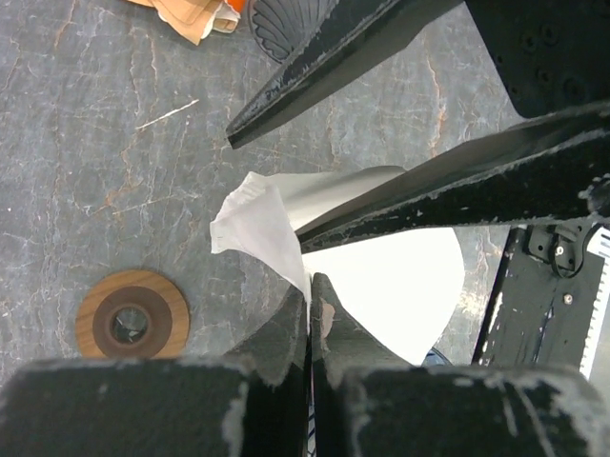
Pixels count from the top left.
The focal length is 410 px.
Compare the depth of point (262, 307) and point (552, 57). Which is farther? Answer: point (262, 307)
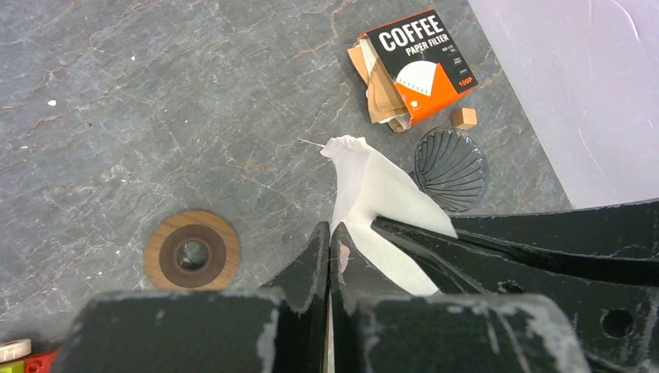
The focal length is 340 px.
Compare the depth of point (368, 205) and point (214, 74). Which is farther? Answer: point (214, 74)
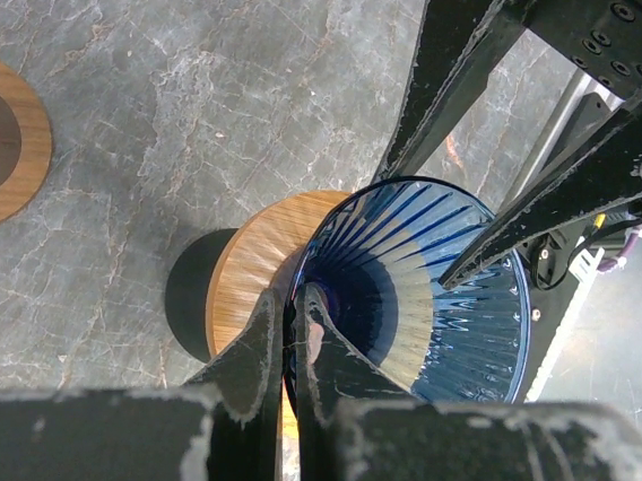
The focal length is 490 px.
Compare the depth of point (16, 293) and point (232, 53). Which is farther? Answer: point (232, 53)
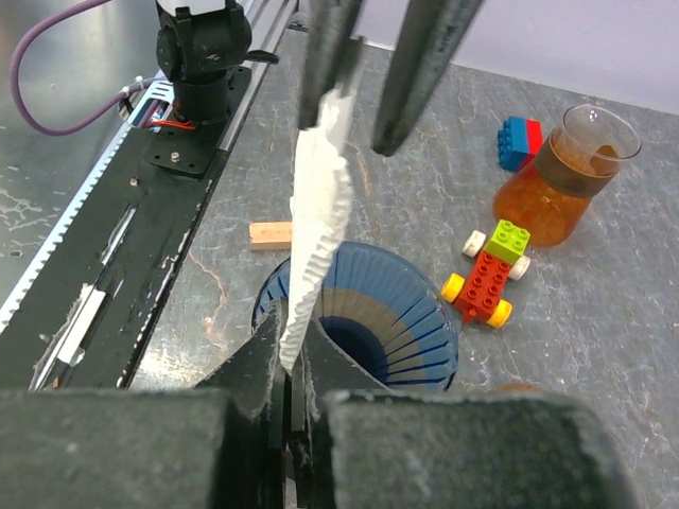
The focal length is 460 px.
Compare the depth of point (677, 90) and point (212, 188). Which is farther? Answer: point (677, 90)
